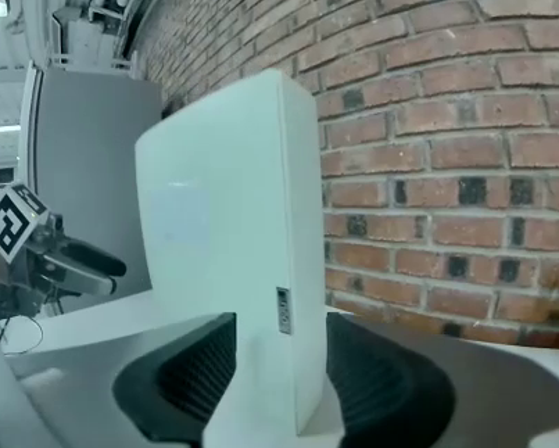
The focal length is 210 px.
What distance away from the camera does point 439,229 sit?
0.950 ft

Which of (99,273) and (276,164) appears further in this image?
(99,273)

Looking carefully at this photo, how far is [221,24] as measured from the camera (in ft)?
1.748

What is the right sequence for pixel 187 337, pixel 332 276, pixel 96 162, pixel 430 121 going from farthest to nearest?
pixel 96 162 > pixel 332 276 > pixel 430 121 > pixel 187 337

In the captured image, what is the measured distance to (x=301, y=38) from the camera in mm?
372

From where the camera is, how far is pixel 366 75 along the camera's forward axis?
1.021 feet

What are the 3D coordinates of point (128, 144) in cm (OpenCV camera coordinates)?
(-59.1, -30.4, 68.2)

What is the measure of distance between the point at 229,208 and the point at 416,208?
1.043 feet

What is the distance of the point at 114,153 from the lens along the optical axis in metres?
0.647

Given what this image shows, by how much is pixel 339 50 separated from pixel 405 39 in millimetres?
129

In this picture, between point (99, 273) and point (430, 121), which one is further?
point (430, 121)

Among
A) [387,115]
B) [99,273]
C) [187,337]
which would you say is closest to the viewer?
[187,337]

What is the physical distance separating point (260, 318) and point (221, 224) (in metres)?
0.056

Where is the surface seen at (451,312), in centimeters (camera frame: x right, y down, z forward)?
(28.9, 15.3, 28.7)

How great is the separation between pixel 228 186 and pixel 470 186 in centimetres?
34.2

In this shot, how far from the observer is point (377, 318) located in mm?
378

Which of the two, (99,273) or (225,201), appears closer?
(225,201)

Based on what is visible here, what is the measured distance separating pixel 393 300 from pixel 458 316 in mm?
119

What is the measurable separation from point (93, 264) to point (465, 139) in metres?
0.592

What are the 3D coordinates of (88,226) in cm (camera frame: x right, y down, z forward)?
(-68.7, 1.8, 60.0)

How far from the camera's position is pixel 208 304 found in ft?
0.413

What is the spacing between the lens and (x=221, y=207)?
11.5cm

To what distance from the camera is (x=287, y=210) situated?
0.098 meters
